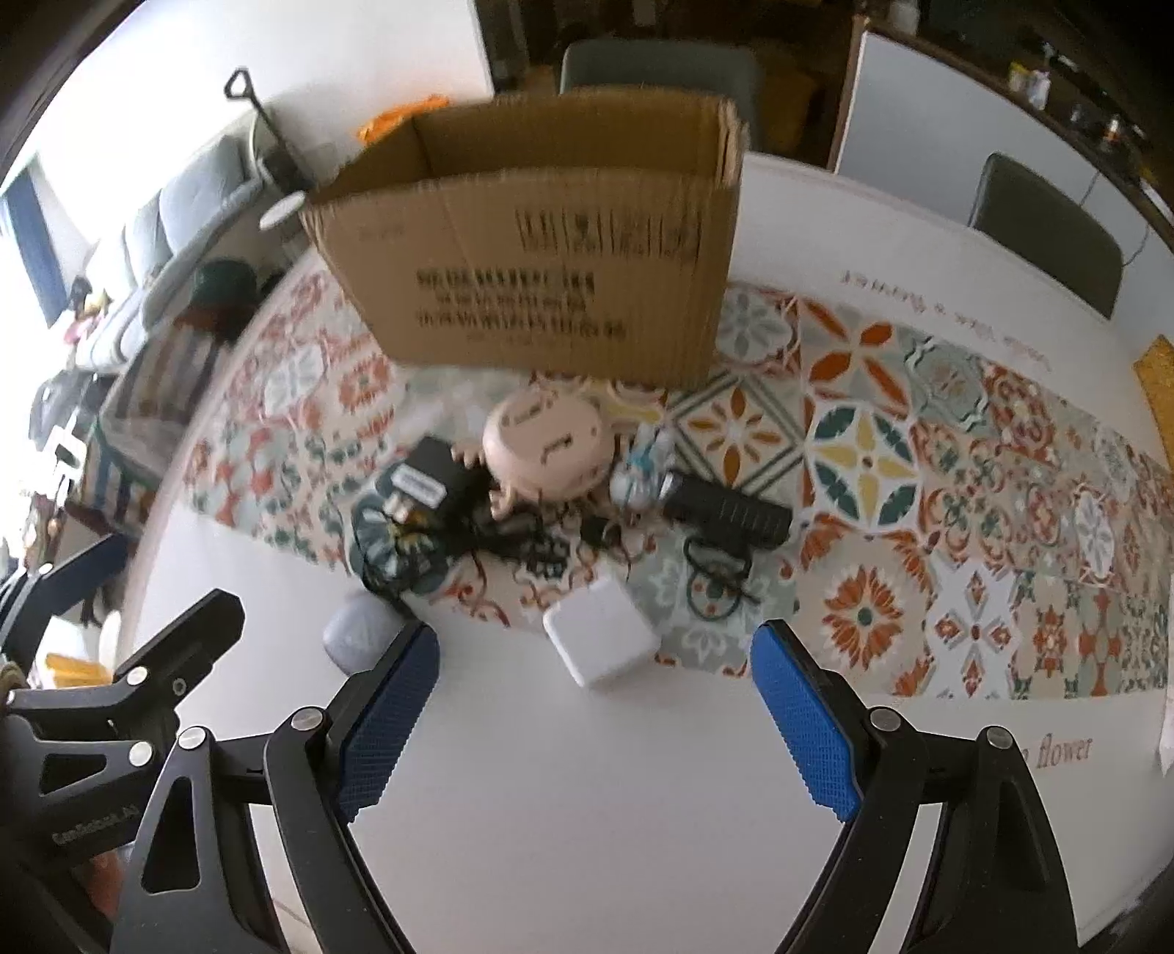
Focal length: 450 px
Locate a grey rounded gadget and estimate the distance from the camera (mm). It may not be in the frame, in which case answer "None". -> (x=360, y=632), 209 millimetres
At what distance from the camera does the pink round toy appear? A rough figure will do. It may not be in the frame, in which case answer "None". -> approx. 231 millimetres
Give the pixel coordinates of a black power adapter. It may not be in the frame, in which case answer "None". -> (x=426, y=478)
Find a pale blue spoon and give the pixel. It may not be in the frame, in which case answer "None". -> None
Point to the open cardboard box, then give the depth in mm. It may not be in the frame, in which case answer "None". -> (x=544, y=265), 197 millimetres
